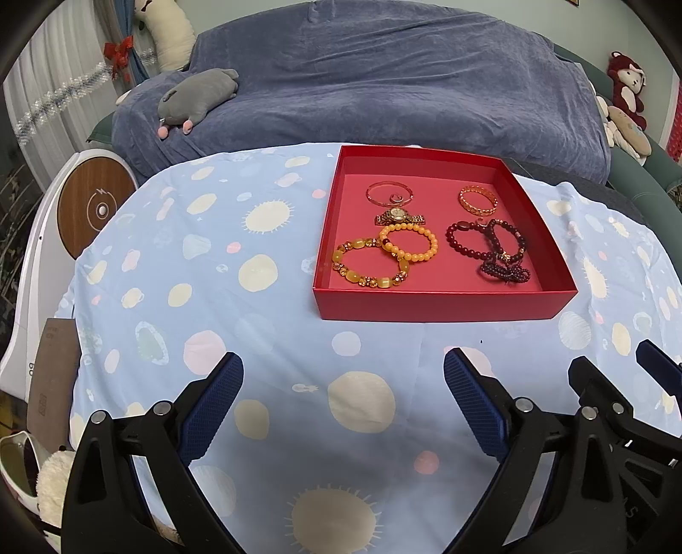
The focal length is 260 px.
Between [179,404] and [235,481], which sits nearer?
[179,404]

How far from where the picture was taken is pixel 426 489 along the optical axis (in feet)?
0.45

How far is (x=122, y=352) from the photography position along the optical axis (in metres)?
0.21

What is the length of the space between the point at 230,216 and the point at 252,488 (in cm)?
32.2

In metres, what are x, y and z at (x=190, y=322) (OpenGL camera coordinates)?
(-0.155, -0.047, -0.236)

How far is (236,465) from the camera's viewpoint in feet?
0.50

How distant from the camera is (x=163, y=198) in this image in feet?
1.28

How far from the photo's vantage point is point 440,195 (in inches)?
12.98

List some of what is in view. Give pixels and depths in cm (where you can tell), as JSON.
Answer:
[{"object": "gold watch", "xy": [399, 216], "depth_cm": 28.7}, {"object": "red open box", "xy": [442, 304], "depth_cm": 19.5}, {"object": "blue blanket", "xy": [383, 85], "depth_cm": 86.0}, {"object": "grey plush toy", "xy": [198, 91], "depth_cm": 76.9}, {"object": "gold chain bracelet", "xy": [478, 200]}, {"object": "thin bangle", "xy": [390, 192]}]

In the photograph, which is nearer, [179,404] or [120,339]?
[179,404]

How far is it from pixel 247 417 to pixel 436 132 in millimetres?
907

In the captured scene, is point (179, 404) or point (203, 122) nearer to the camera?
point (179, 404)

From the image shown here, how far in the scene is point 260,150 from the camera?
459 millimetres

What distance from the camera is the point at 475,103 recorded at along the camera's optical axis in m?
0.77

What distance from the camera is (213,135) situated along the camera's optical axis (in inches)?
31.10

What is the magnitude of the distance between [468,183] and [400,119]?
1.770 ft

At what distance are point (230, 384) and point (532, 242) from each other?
32.2 cm

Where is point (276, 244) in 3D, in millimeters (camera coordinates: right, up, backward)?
(-75, 37, -293)
